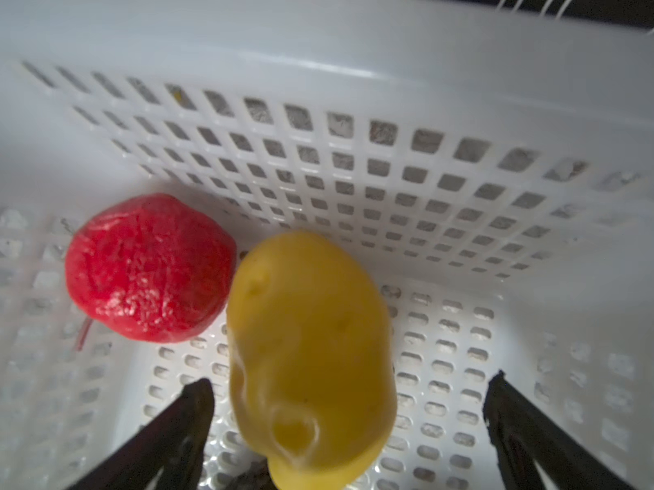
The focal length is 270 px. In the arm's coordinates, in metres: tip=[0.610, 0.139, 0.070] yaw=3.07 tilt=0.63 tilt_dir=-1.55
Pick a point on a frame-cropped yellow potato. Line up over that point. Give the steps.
Frame-cropped yellow potato: at (311, 339)
Where the gripper would land: (346, 393)
Error right in the image ~ -0.009 m
Error up in the image ~ 0.019 m
Image right, in the arm's axes = (cos(yaw), sin(yaw)) = (cos(3.07), sin(3.07)) = (-0.997, 0.072)
Image up, in the arm's axes = (-sin(yaw), cos(yaw)) = (-0.072, -0.997)
Move = error right * image right + error up * image up = -0.009 * (-0.997, 0.072) + 0.019 * (-0.072, -0.997) = (0.008, -0.020) m
Target = tip + move = (0.610, 0.139) + (0.008, -0.020) = (0.618, 0.119) m
Length of the move = sqrt(0.008**2 + (-0.020)**2) = 0.022 m
Lined up already (within 0.02 m)? 0.022 >= 0.02, so no
